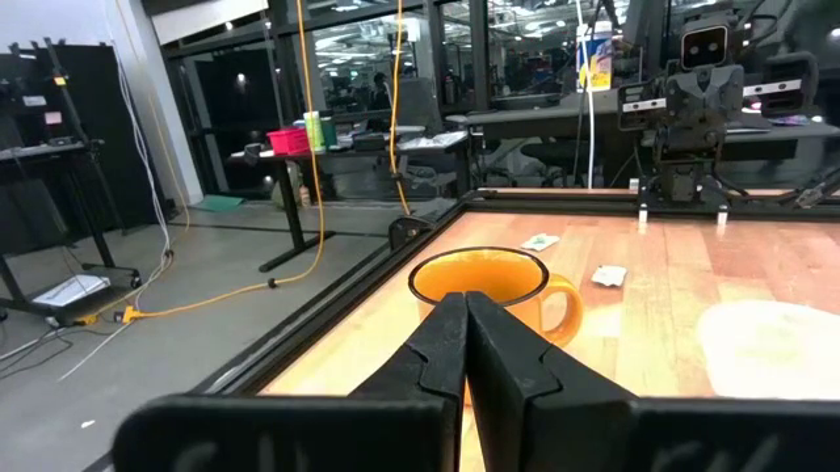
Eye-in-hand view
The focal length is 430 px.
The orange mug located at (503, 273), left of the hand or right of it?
My answer: right.

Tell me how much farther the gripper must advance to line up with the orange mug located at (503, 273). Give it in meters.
Roughly 0.26 m ahead of the tips.

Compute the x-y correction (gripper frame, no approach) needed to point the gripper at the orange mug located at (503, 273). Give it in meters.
It's 0.06 m right and 0.10 m down.

